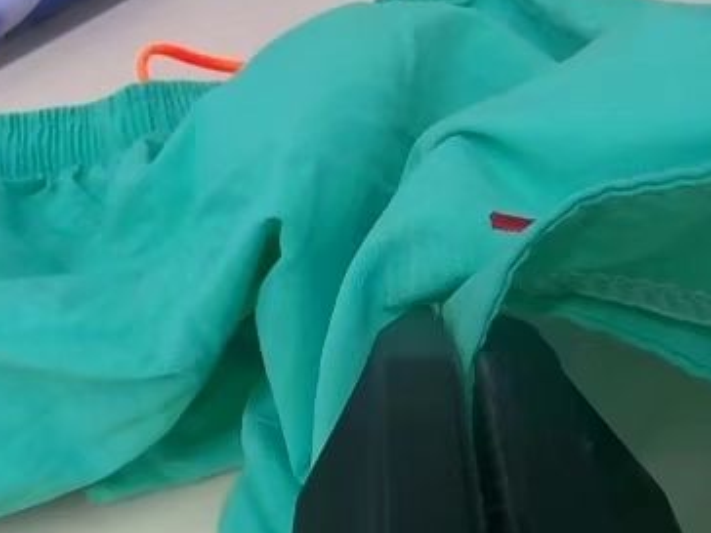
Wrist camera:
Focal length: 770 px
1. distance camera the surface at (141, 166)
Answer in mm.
236 millimeters
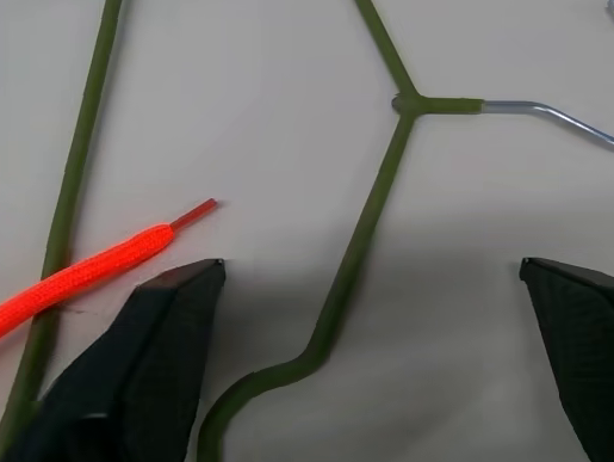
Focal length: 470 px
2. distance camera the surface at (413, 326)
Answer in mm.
100 millimeters
